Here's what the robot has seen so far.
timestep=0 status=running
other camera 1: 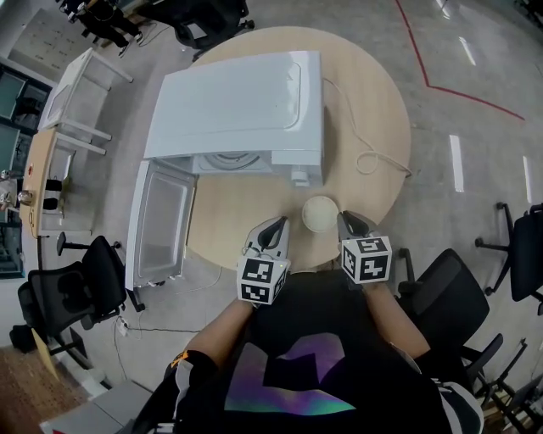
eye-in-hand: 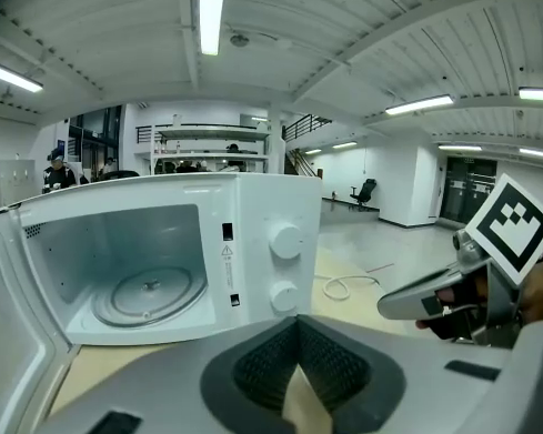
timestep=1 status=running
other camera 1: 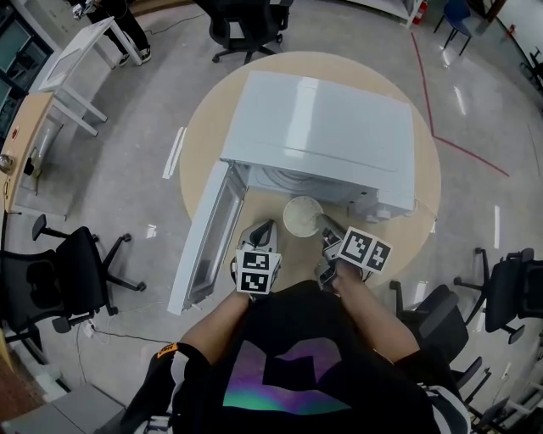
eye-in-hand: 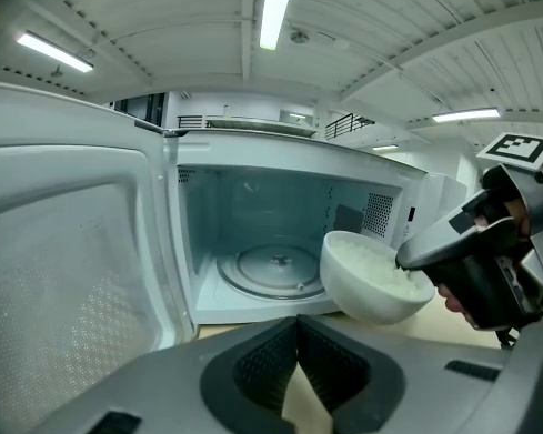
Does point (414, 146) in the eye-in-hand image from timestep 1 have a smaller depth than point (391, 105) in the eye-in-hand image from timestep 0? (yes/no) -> no
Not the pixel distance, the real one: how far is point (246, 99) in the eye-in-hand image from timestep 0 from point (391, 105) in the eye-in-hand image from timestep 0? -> 3.04 m
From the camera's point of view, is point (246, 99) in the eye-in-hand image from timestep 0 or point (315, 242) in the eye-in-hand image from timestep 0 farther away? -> point (246, 99) in the eye-in-hand image from timestep 0
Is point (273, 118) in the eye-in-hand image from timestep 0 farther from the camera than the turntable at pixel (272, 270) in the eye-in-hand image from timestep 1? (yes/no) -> yes
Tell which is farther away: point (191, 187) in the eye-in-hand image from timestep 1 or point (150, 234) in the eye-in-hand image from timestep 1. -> point (191, 187) in the eye-in-hand image from timestep 1
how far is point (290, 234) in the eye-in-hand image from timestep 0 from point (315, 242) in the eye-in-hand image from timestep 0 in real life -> 0.05 m
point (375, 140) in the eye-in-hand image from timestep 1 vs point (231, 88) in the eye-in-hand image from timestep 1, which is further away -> point (375, 140) in the eye-in-hand image from timestep 1
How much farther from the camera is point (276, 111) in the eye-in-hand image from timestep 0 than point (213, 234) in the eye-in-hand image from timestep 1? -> 2.77 m
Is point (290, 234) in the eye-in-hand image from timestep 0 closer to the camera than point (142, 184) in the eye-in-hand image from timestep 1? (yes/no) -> no
